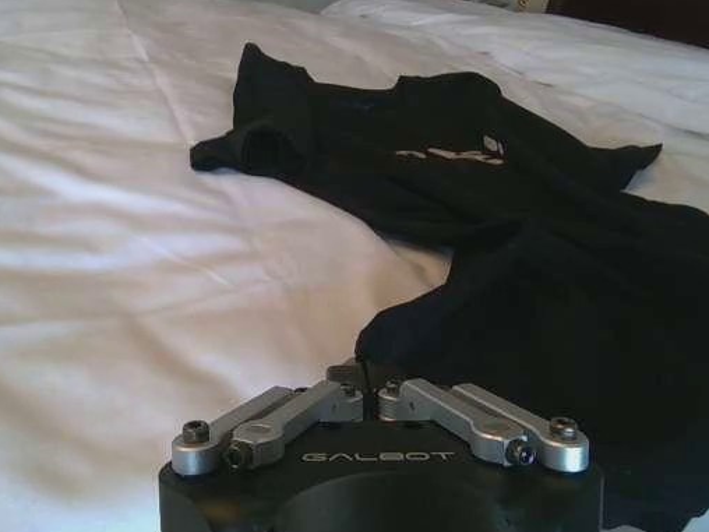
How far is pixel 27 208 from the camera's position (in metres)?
0.333

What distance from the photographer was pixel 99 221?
33.5 centimetres

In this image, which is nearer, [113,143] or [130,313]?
[130,313]

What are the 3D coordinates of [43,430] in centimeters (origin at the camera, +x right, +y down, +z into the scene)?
(-12.2, 6.5, 21.1)

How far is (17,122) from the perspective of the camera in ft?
1.475

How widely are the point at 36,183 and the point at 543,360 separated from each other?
33.5cm

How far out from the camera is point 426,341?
27.6cm

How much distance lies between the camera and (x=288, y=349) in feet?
0.888

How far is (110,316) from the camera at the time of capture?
0.891 ft

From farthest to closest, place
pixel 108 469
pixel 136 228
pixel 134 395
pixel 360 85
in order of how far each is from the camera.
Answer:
1. pixel 360 85
2. pixel 136 228
3. pixel 134 395
4. pixel 108 469

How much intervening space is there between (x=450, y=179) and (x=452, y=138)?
0.498 feet

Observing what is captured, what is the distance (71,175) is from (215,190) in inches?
3.97

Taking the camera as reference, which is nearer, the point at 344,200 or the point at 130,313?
the point at 130,313

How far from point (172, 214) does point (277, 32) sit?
2.628ft

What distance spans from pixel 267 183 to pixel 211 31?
0.660 meters

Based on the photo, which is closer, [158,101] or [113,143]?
[113,143]

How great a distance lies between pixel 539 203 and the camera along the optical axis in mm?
491

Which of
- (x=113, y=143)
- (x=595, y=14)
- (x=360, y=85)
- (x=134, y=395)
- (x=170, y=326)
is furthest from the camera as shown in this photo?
(x=595, y=14)

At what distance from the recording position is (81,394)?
0.752 ft

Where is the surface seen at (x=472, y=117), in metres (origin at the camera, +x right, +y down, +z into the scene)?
(0.146, -0.184, 0.682)

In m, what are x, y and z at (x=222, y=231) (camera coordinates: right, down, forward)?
(-0.083, -0.022, 0.344)

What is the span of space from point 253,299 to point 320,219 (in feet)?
0.307

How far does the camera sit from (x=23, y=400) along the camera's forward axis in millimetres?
221
